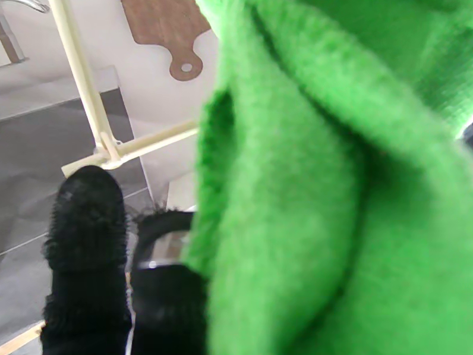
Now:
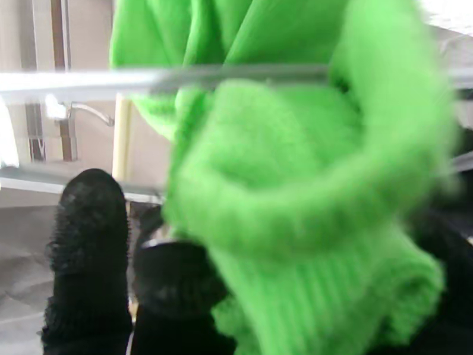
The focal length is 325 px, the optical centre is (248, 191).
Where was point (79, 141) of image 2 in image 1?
[19, 38]
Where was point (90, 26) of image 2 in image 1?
out of view
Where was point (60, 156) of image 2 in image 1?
[6, 60]
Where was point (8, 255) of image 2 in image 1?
[0, 177]
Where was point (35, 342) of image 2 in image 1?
hidden
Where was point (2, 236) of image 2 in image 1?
out of view
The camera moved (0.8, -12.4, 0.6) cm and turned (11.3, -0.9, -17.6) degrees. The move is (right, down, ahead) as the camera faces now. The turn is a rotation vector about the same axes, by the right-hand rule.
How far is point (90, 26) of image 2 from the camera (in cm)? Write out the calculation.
Match in image 1: out of view, so can't triangulate
Depth ≈ 43.2 cm
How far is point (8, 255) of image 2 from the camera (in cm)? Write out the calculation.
Match in image 1: (0, 177)
Lens distortion: small
Corrected for the turn = (0, 177) rotated by (-11.3, 0.9, 17.6) degrees = (17, 168)
Shift in y = 168 - 255 = -87 px
Pixels from centre = 168 - 191 = -23 px
Depth = (focal length · move down - pixels from centre · move ahead) / shift = (325 · (-12.4) - (-23) · 0.6) / (-87) = (-4030 - (-13.8)) / (-87) = -4016.2 / (-87) = 46.2 cm
